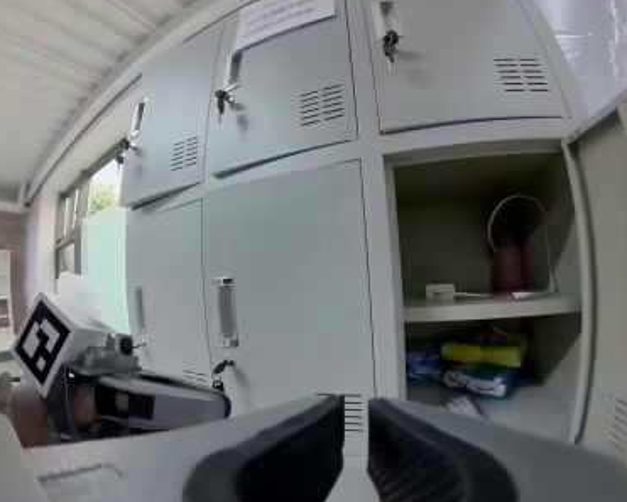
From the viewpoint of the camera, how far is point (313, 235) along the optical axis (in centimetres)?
35.0

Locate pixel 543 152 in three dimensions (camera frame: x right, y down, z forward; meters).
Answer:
(0.303, -0.141, 0.254)

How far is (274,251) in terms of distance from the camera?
37.0cm

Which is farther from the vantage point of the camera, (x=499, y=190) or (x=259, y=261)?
(x=499, y=190)

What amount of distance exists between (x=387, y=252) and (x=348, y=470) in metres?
0.329

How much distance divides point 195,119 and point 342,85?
0.311 meters

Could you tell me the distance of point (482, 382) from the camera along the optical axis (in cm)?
39.6

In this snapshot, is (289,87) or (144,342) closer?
(289,87)

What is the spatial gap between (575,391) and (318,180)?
0.535 m

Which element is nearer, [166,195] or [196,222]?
[196,222]

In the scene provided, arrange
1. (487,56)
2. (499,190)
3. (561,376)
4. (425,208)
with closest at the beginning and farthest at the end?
(487,56) < (561,376) < (499,190) < (425,208)

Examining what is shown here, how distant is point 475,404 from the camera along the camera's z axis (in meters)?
0.373

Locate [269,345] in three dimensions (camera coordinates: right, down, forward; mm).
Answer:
(-67, 137, 359)

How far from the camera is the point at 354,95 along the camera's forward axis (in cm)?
34.8

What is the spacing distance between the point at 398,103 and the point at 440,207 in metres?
0.433

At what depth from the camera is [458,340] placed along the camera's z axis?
0.525 m

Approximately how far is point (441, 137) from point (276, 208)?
0.812 ft

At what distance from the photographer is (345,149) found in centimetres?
34.5

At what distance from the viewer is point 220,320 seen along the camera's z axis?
1.279 feet

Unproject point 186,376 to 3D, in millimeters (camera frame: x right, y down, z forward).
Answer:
(-256, 240, 452)

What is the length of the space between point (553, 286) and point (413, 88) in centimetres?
42.5

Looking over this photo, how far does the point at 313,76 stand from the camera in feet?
1.238

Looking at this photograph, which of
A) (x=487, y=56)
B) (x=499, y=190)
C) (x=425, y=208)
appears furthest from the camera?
(x=425, y=208)
